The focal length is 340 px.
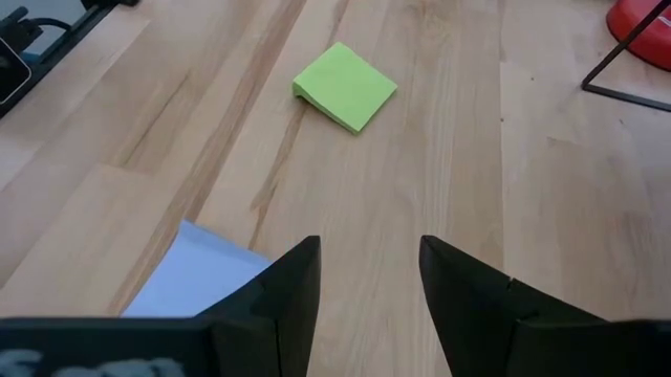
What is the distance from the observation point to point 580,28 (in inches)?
17.12

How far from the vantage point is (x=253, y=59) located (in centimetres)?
34.0

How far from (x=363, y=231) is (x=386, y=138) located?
95 mm

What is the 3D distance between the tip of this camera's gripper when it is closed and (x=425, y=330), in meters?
0.15

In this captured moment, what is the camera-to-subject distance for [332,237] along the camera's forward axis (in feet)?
0.84

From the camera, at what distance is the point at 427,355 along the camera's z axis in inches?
8.79

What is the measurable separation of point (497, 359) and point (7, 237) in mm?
305

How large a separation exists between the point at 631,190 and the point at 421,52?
0.799ft

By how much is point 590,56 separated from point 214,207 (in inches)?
18.26

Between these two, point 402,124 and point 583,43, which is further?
point 583,43

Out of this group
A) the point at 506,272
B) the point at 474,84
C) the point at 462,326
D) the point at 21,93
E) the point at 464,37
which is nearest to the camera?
the point at 462,326

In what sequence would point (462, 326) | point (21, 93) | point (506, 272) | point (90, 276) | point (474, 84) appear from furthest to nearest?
point (474, 84) > point (21, 93) > point (506, 272) > point (90, 276) > point (462, 326)

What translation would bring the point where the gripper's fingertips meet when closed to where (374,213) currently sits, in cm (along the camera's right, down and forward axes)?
(2.0, 0.0, 16.1)

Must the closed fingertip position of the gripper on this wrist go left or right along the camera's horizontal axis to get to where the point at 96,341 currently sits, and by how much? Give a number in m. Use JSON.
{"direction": "left", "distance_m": 0.036}

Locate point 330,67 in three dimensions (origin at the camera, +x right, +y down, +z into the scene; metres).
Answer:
(-0.005, -0.116, 0.321)

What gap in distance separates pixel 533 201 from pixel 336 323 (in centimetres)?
20.0

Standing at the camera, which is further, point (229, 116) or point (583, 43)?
point (583, 43)

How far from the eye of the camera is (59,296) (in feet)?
0.71

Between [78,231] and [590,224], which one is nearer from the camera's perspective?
[78,231]

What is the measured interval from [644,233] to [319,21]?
376 mm

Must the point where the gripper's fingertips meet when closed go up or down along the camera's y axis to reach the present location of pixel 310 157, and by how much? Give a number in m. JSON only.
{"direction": "up", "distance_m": 0.046}

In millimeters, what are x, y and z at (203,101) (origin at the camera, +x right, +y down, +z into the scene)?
(-120, -81, 307)

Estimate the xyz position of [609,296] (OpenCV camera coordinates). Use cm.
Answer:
(21.0, 8.2, 25.8)

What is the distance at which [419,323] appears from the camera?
0.23 m

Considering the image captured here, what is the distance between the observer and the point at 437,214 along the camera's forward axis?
0.28m

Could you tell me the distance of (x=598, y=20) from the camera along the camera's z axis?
44.8cm

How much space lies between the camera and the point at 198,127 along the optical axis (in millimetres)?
293
